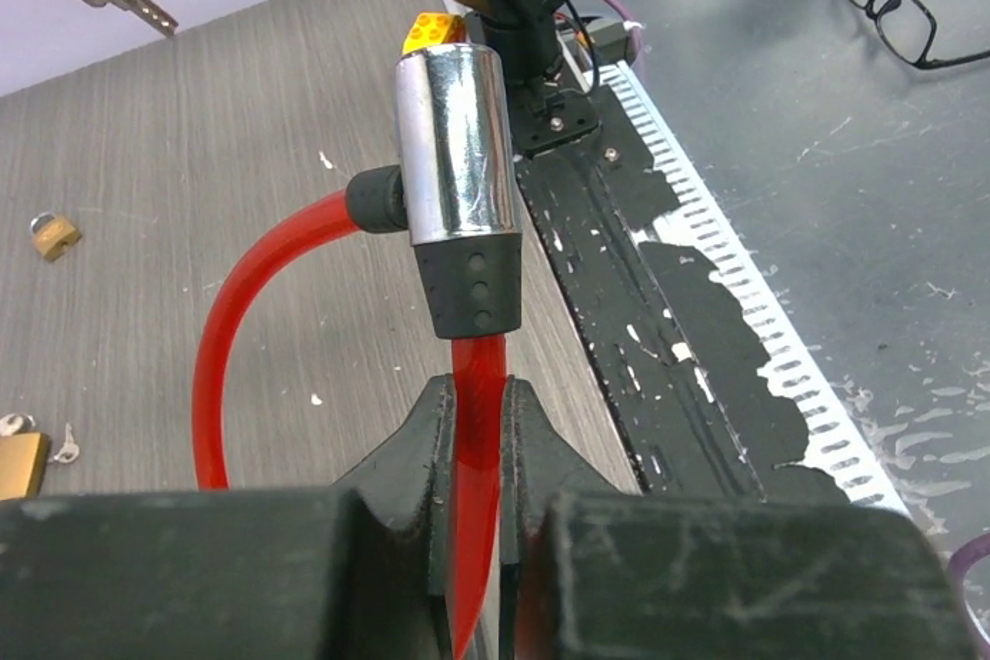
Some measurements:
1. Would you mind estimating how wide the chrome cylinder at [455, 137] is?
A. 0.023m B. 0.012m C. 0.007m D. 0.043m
A
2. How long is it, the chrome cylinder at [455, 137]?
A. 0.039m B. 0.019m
A
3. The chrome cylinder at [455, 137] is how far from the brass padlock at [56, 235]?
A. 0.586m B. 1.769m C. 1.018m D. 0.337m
A
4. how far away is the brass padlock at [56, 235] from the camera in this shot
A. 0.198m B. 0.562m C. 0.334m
B
